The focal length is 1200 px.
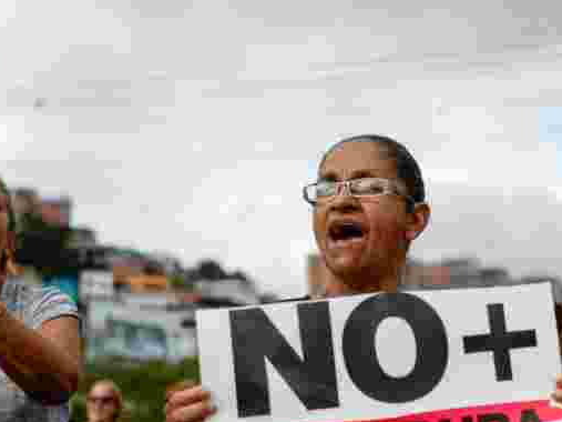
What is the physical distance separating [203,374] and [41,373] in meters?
0.49

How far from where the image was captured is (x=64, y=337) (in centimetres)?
317

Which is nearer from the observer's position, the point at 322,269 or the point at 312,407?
the point at 312,407

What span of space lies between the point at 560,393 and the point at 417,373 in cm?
34

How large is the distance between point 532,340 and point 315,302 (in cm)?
52

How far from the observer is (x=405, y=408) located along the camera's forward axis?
2728 mm

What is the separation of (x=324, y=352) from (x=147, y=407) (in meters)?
79.0

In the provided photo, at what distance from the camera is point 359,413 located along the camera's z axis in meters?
2.71

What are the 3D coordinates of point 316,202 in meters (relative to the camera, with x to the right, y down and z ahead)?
(0.09, -0.02, 2.95)

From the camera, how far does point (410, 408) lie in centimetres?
273

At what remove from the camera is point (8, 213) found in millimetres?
3480

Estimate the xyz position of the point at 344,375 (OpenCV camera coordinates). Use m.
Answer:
(0.14, 0.38, 2.76)

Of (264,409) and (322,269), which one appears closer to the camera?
(264,409)

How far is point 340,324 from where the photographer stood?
9.09 feet

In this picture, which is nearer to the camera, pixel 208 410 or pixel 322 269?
pixel 208 410

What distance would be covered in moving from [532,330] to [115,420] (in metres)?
6.11

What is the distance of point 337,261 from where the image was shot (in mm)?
2898

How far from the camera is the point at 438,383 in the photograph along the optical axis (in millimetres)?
2758

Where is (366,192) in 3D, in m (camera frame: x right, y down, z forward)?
(0.21, -0.04, 2.92)

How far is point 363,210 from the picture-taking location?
2.91 metres

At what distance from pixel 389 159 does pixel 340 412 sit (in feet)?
2.16
